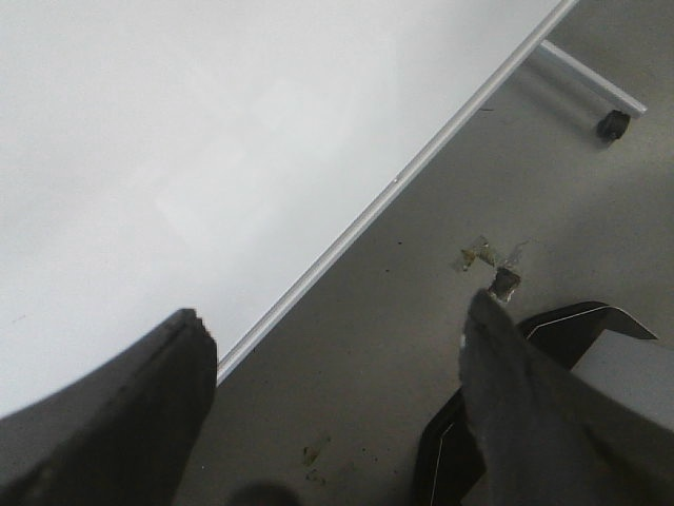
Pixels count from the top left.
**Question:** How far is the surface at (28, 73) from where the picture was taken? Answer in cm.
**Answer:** Around 26 centimeters

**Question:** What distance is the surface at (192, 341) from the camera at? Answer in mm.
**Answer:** Around 101 millimeters

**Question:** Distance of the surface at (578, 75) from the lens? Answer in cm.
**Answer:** Around 109 centimeters

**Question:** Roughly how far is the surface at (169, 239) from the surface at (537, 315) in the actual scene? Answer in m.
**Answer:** Around 0.84 meters

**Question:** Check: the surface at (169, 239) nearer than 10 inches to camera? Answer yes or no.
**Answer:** No

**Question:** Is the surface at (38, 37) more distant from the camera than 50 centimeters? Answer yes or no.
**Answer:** No

